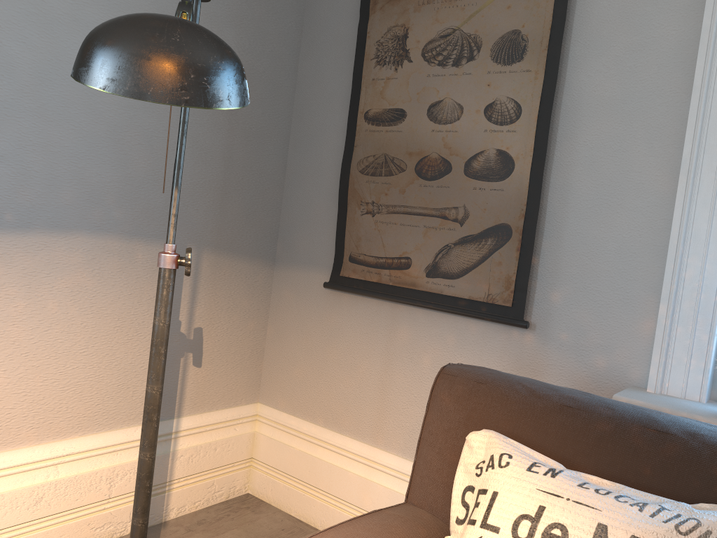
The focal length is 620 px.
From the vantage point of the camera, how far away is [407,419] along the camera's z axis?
2.10m

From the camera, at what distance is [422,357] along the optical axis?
2.07 m

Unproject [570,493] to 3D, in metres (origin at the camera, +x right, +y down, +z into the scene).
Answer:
(0.35, 0.37, 1.01)

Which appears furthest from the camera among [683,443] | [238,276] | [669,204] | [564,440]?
[238,276]

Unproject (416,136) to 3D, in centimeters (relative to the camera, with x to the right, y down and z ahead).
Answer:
(19, -43, 207)

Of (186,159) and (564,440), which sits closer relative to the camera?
(564,440)

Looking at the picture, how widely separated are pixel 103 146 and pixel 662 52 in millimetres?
1604

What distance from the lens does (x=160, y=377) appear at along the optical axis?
3.88ft

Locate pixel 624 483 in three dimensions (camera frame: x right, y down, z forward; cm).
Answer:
(47, 38, 109)

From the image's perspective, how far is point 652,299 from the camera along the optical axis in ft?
5.40

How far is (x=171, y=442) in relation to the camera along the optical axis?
7.17ft

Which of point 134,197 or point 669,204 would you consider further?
point 134,197

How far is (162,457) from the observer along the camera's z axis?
214 centimetres

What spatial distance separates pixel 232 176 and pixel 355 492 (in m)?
1.21

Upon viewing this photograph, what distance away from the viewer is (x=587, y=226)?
1.76 m

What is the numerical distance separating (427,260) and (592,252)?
0.52 m

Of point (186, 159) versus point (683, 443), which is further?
point (186, 159)

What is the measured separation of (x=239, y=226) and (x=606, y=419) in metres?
1.55

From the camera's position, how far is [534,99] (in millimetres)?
1823

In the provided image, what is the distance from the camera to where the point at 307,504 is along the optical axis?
7.55 feet

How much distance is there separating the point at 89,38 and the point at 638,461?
1061 millimetres

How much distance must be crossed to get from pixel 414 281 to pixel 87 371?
1.07 metres

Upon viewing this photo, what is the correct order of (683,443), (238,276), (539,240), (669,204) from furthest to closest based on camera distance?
(238,276) > (539,240) > (669,204) > (683,443)
